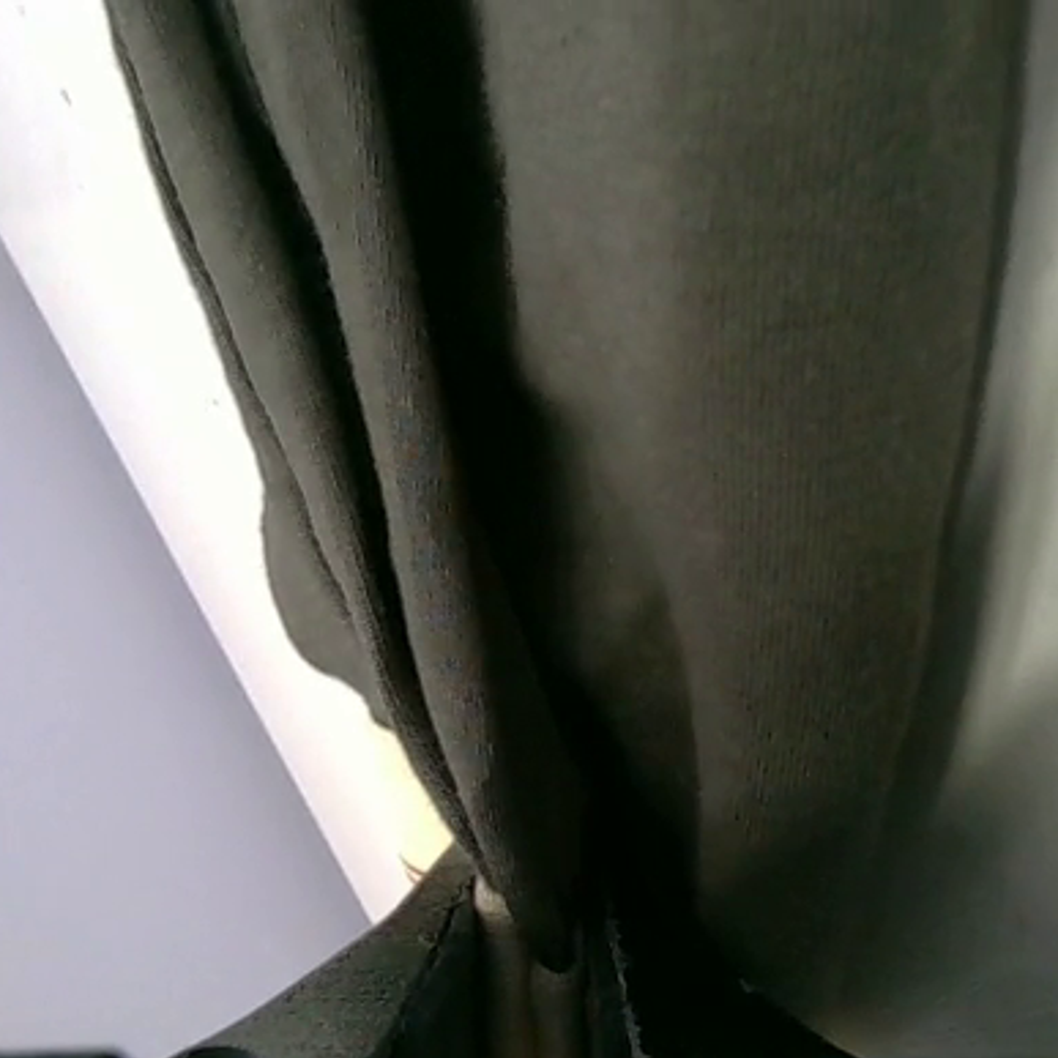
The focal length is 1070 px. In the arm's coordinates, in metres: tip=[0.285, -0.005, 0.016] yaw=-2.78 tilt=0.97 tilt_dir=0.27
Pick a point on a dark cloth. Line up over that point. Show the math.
Dark cloth: pixel (597, 299)
Going straight down, the gripper lands at: (581, 825)
Offset right in the image ~ 0.012 m
Offset up in the image ~ 0.083 m
Image right, in the arm's axes = (cos(yaw), sin(yaw)) = (cos(-2.78), sin(-2.78)) = (-0.935, -0.354)
Image up, in the arm's axes = (-sin(yaw), cos(yaw)) = (0.354, -0.935)
Move = offset right * image right + offset up * image up = 0.012 * (-0.935, -0.354) + 0.083 * (0.354, -0.935) = (0.018, -0.082) m
Target = tip + move = (0.285, -0.005) + (0.018, -0.082) = (0.303, -0.087) m
Distance to move = sqrt(0.018**2 + (-0.082)**2) = 0.084 m
Lined up before the move (within 0.02 m)? 0.084 >= 0.02, so no
